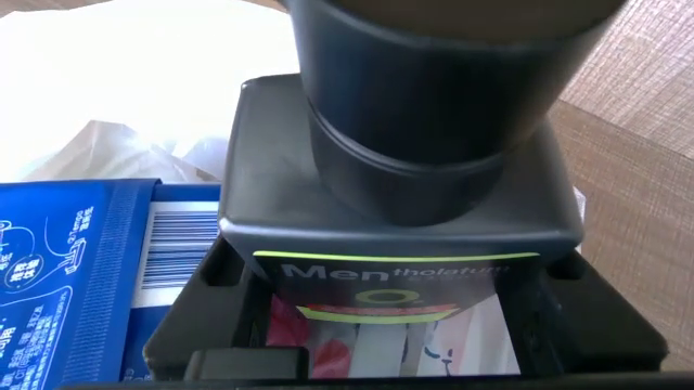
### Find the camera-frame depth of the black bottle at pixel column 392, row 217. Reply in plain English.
The distance between the lens and the black bottle at pixel column 392, row 217 is 6.2 cm.

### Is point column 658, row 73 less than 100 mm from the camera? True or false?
False

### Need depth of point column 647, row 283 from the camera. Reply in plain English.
The estimated depth of point column 647, row 283 from the camera is 16.5 cm.

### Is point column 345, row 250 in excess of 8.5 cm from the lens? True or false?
False

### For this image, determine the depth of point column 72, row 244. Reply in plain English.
The distance from the camera to point column 72, row 244 is 10.1 cm.

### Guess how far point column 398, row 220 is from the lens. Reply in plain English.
Relative to the camera, point column 398, row 220 sits at a depth of 6.3 cm.

